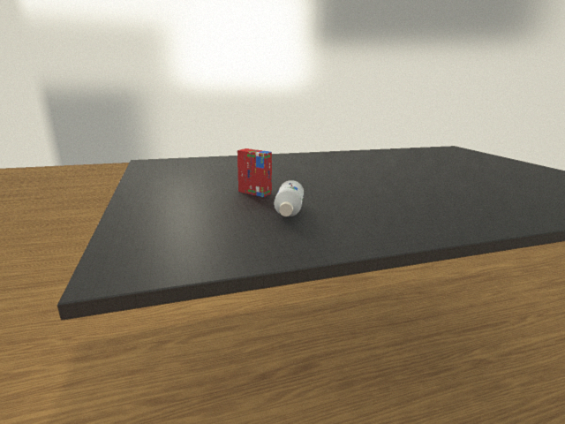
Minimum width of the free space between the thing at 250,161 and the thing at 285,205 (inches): 2.6
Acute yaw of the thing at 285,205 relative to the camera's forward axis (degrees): 7
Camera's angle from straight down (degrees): 69
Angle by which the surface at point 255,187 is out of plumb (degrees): 0
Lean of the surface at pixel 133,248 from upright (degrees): 90
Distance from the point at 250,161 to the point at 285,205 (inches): 9.4
